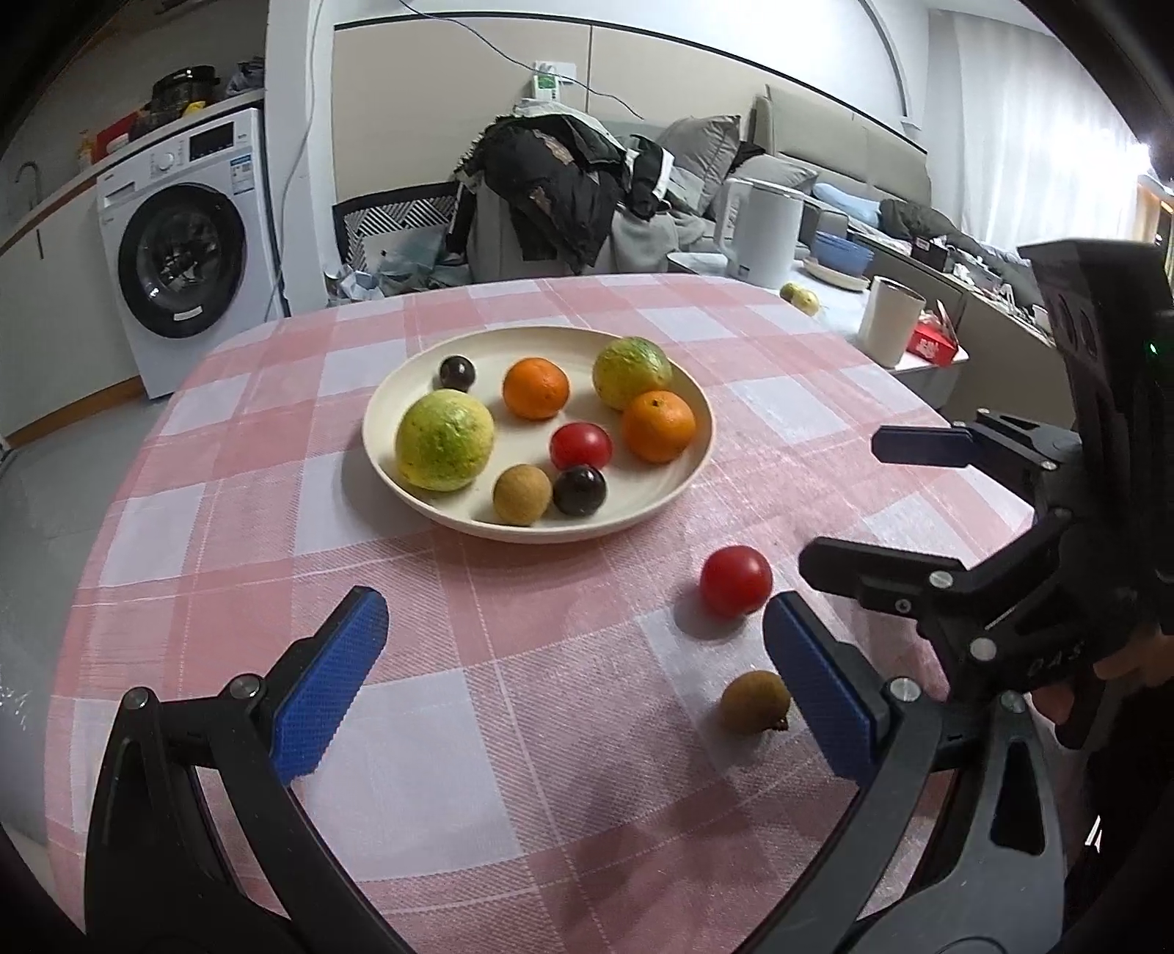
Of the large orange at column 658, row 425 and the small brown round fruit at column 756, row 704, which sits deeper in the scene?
The large orange lies farther out.
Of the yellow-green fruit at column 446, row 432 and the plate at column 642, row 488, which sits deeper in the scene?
The plate lies farther out.
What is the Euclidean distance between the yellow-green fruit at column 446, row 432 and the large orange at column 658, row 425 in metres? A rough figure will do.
I'd say 0.11 meters.
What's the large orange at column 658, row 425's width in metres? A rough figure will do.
Something like 0.04 meters.
